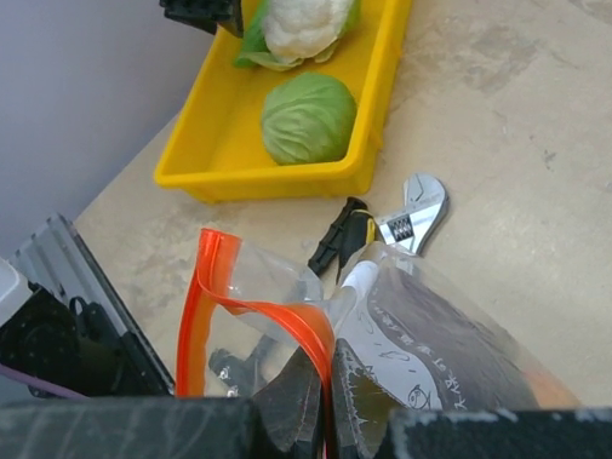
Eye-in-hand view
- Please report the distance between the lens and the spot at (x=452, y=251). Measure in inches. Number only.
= 17
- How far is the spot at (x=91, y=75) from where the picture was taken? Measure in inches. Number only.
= 27
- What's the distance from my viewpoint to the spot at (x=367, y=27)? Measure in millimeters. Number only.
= 626
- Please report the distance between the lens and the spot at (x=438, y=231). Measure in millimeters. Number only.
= 452
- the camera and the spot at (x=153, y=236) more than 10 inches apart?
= Yep
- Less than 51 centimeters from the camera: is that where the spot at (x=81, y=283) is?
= Nope
